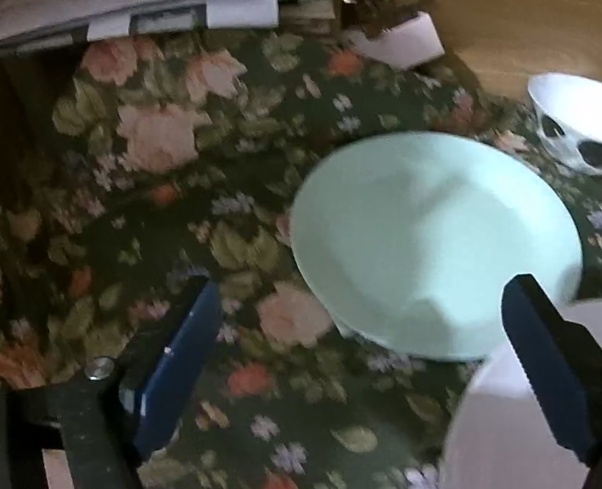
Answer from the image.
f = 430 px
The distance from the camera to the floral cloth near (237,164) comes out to 11.9 inches.
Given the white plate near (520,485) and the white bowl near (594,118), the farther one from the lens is the white bowl.
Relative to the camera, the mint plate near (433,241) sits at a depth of 10.5 inches.
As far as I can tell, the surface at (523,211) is 10.7 inches from the camera.
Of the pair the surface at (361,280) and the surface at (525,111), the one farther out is the surface at (525,111).
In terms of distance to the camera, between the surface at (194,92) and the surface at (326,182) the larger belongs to the surface at (326,182).
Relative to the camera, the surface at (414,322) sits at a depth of 9.0 inches.
